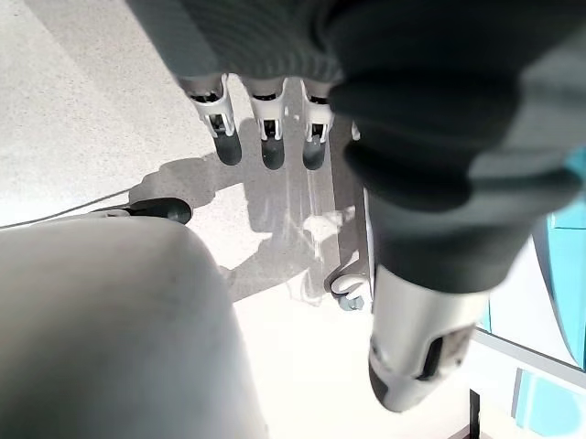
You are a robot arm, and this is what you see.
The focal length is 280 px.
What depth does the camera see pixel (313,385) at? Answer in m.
0.861 metres

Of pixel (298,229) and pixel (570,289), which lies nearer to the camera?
Pixel (570,289)

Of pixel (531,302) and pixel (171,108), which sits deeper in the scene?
Pixel (171,108)

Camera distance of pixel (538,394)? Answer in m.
0.467 metres

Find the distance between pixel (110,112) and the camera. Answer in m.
0.573 metres

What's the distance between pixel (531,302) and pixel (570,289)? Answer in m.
0.053 metres

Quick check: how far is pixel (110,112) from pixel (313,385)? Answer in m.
0.883 metres

